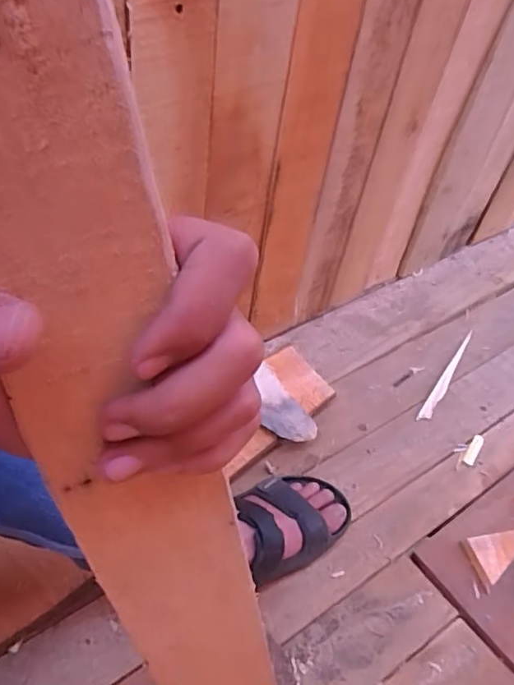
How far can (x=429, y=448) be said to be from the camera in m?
0.777

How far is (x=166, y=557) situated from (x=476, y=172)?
2.760 ft

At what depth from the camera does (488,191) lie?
3.177ft

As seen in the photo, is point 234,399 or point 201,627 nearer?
point 234,399

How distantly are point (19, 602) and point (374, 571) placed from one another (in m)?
0.394

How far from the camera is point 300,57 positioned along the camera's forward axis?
0.567m

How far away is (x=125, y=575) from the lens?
0.221 m

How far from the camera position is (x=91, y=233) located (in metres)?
0.143

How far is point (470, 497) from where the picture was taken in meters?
0.732

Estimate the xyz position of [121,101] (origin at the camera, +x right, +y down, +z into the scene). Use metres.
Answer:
(-0.031, -0.054, 0.129)

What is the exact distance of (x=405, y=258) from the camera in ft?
3.190

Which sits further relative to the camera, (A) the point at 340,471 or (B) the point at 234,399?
(A) the point at 340,471

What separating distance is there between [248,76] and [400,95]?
216mm

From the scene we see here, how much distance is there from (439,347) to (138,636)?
0.754m

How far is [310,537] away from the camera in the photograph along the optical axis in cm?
61.3

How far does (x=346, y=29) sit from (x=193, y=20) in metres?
0.182

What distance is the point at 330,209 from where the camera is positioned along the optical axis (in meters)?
0.758

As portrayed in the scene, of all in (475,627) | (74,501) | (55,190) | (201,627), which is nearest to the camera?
(55,190)

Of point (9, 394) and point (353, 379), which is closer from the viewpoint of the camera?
point (9, 394)

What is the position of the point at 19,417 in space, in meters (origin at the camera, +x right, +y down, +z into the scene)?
(-0.070, 0.022, 0.164)

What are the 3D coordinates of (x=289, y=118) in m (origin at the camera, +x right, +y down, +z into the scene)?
(0.033, -0.237, 0.615)

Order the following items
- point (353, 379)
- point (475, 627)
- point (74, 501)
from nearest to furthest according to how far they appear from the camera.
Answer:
1. point (74, 501)
2. point (475, 627)
3. point (353, 379)

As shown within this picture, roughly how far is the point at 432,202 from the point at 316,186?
0.283 meters
